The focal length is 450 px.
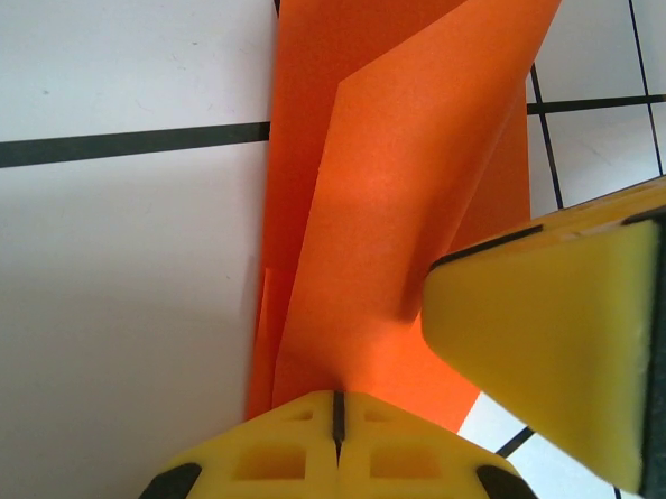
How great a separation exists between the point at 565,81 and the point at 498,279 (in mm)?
138

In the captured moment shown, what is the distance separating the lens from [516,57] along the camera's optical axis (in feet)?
0.28

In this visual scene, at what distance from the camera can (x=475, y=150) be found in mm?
90

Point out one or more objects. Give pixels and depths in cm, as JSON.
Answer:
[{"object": "paper", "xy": [379, 206], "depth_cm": 8.3}]

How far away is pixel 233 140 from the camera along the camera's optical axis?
9.0cm

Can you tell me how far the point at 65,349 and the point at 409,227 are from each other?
0.06 metres

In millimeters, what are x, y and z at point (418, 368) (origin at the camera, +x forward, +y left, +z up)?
(104, -20, -28)

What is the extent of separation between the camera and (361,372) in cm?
9.1

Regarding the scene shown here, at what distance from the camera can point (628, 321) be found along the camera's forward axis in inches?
2.12

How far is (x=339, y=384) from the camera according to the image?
9.0 cm

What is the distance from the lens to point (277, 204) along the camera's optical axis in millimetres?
94

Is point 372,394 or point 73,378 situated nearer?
point 73,378

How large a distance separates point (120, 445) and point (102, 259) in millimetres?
31

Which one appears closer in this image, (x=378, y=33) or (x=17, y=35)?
(x=17, y=35)

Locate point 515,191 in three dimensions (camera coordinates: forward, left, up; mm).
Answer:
(140, -57, 18)

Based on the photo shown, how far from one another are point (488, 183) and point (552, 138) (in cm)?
4.8

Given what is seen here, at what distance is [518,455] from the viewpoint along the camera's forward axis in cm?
13.4
